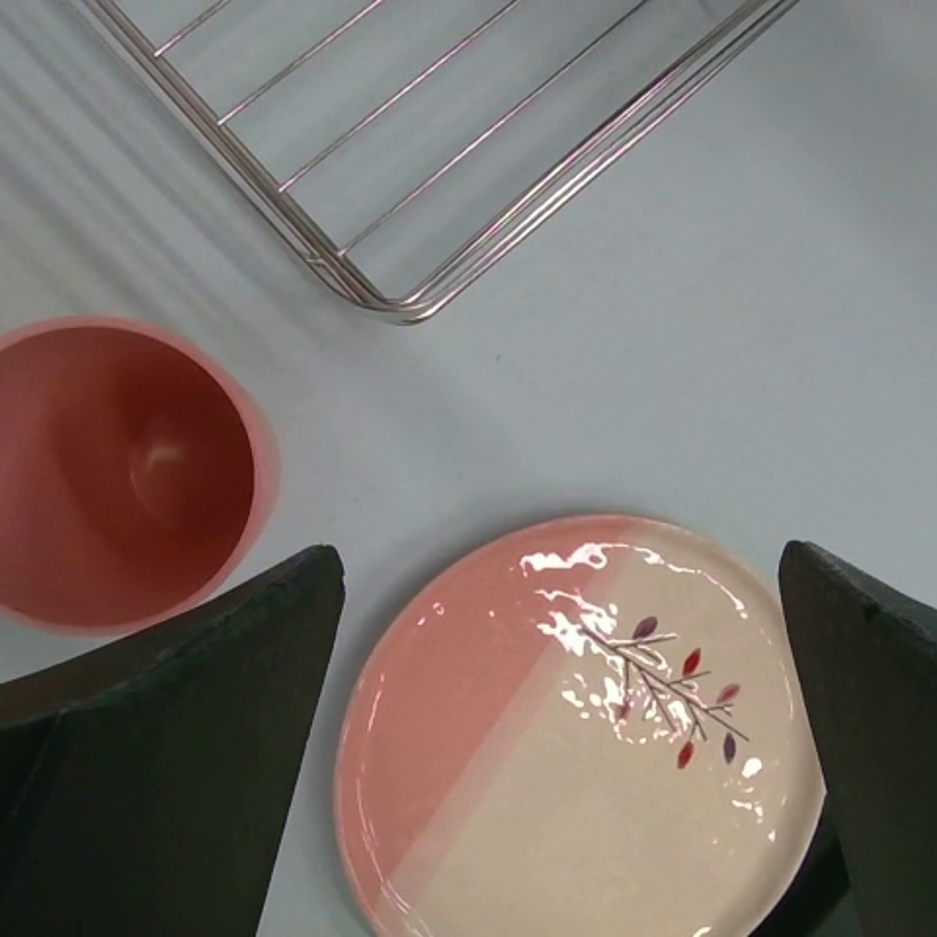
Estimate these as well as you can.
Am I, at my fingertips, closer than 30cm to the orange cup? Yes or no?
Yes

